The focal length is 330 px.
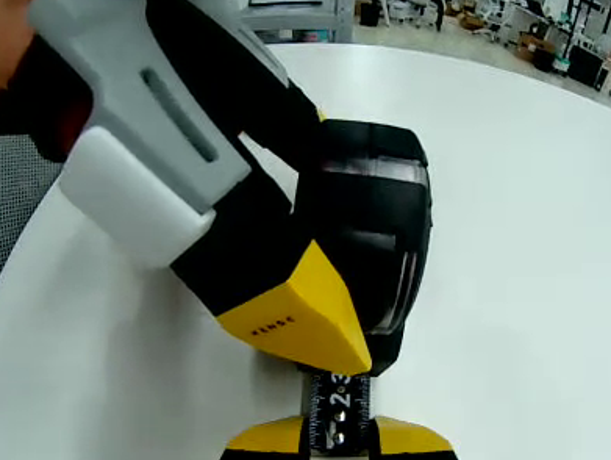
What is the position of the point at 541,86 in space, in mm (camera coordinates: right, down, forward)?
(399, -267, 432)

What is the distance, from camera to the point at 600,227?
0.657ft

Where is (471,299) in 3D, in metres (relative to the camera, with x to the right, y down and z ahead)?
(0.090, 0.037, 0.161)

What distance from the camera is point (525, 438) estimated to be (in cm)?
10.6

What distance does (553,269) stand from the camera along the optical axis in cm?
17.3

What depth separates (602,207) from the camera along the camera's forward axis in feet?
0.720

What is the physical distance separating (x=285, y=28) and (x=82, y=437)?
99.5 centimetres

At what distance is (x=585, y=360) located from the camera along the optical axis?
0.128 metres

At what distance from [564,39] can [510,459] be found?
5.121 meters

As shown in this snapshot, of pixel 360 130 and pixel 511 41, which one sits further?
pixel 511 41

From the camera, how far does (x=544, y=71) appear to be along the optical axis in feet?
9.921

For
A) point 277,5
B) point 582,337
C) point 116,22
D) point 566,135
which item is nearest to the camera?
point 116,22

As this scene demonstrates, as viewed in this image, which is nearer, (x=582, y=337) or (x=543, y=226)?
(x=582, y=337)

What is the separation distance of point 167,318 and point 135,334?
0.068ft

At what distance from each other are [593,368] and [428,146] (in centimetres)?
21.3

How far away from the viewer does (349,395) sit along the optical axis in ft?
0.374

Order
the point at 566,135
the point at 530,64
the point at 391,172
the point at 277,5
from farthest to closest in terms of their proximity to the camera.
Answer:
1. the point at 530,64
2. the point at 277,5
3. the point at 566,135
4. the point at 391,172

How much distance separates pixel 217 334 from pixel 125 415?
0.210ft

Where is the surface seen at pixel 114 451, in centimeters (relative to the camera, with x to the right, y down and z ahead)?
(-9.3, 9.8, 10.9)

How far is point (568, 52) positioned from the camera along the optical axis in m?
2.898

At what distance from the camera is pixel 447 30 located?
3661 millimetres

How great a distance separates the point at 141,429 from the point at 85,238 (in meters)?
0.142

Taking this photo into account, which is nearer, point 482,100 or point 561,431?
point 561,431
